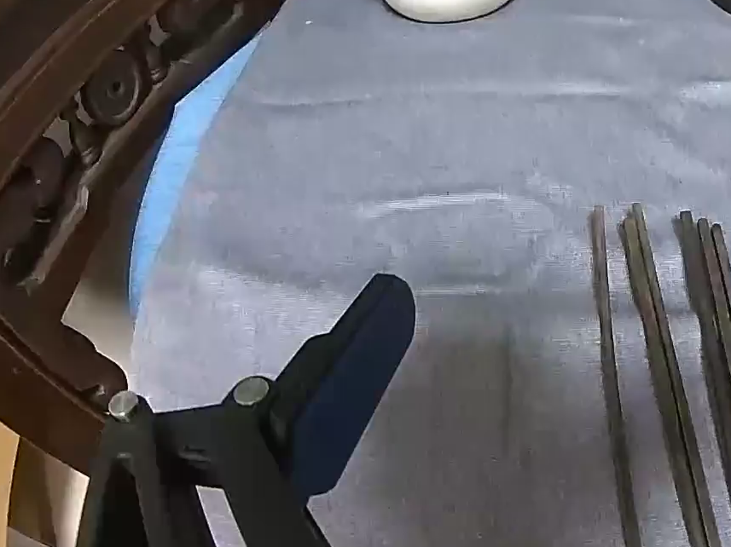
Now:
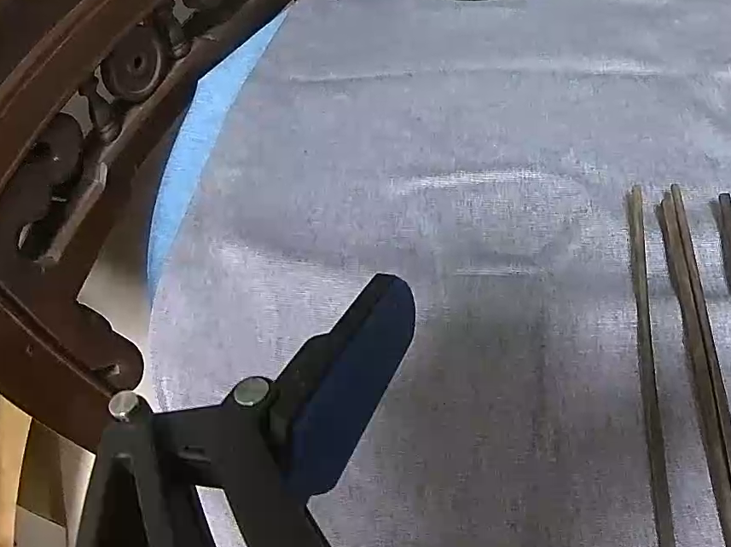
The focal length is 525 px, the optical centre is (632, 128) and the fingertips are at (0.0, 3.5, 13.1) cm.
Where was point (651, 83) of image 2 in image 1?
[615, 103]
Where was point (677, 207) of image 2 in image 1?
[639, 225]
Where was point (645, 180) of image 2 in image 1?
[607, 199]
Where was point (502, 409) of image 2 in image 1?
[471, 423]
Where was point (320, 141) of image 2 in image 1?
[292, 165]
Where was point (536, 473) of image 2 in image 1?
[504, 485]
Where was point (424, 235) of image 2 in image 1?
[393, 256]
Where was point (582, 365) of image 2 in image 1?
[547, 380]
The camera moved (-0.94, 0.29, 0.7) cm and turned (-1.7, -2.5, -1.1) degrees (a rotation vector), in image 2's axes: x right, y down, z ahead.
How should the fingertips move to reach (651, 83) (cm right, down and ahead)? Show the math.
Match in image 1: (615, 103)
Lens distortion: too large to triangulate
Depth ≈ 38.2 cm
Right of the camera = (x - centre x) · depth / focal length = (651 - 632) · 38.2 / 525 = 1.4 cm
Down from the camera = (y - centre y) · depth / focal length = (83 - 128) · 38.2 / 525 = -3.3 cm
From the fingertips = (right, down, depth) - fingertips = (1.4, -3.3, 38.2) - (0.0, 3.5, 13.1) = (1.4, -6.8, 25.1) cm
Would closing now pinch that exact spot? no
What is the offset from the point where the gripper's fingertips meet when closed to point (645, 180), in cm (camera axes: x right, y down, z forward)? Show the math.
Match in image 1: (607, 199)
Lens distortion: small
Without the rotation = (607, 199) rotated by (1.7, 2.5, 1.1) degrees = (629, 183)
Shift in x = 629 - 645 = -16 px
Pixels from centre = 629 - 632 = -3 px
Depth = (focal length · move right - pixels from centre · move ahead) / shift = (525 · (-0.94) - (-3) · 0.7) / (-16) = (-493.5 - (-2.1)) / (-16) = -491.4 / (-16) = 30.7 cm
Right of the camera = (x - centre x) · depth / focal length = (645 - 632) · 30.7 / 525 = 0.8 cm
Down from the camera = (y - centre y) · depth / focal length = (180 - 128) · 30.7 / 525 = 3.0 cm
From the fingertips = (right, down, depth) - fingertips = (0.8, 3.0, 30.7) - (0.0, 3.5, 13.1) = (0.8, -0.5, 17.6) cm
Would closing now pinch that exact spot? no
